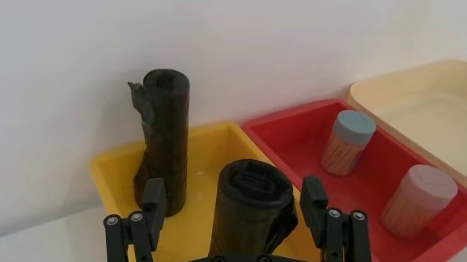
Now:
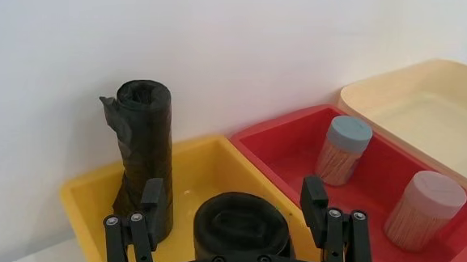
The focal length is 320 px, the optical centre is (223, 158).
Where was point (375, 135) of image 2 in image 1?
[378, 129]
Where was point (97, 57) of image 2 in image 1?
[128, 46]
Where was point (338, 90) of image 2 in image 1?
[348, 86]
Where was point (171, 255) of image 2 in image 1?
[183, 227]
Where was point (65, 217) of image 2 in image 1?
[91, 188]
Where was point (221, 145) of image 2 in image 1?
[233, 132]
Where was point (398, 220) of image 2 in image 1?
[393, 209]
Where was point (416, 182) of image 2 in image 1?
[412, 175]
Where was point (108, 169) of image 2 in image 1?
[130, 147]
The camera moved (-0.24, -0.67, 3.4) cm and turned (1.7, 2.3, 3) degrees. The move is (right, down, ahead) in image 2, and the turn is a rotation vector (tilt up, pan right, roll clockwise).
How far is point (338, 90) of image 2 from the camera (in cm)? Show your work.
Same point in image 1: (348, 86)
Lens distortion: small
Without the rotation = (348, 86) rotated by (-1.7, -2.3, -3) degrees = (329, 91)
Parallax in x = 329 - 338 = -9 px, too small to triangulate
Depth by eye ≈ 48.3 cm
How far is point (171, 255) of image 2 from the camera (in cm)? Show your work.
Same point in image 1: (183, 227)
Lens distortion: small
Without the rotation = (183, 227) rotated by (-1.7, -2.3, -3) degrees = (174, 240)
Parallax in y = 240 - 255 = -15 px
Pixels from centre = 240 - 158 = 82 px
Depth = (focal length * move down - pixels from centre * move ahead) / parallax = (320 * (-0.67) - 82 * 3.4) / (-15) = (-214.4 - 278.8) / (-15) = -493.2 / (-15) = 32.9 cm
